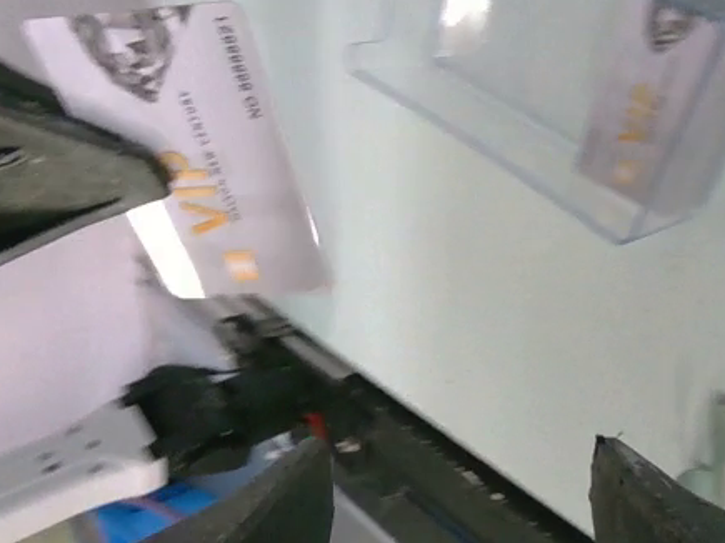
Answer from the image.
To keep a tool well away from the pale credit card at 155,75, on which side of the whitish credit card at 667,39 should it wait, right or left in the image? Answer in JSON. Answer: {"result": "right"}
After img = np.fliplr(img), which side of the whitish credit card at 667,39 is the pale credit card at 155,75 on, left or right? Answer in JSON. Answer: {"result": "right"}
With equal real widths, which would appear wider in the image: the pale credit card at 155,75 or the whitish credit card at 667,39? Answer in JSON. Answer: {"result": "the pale credit card"}
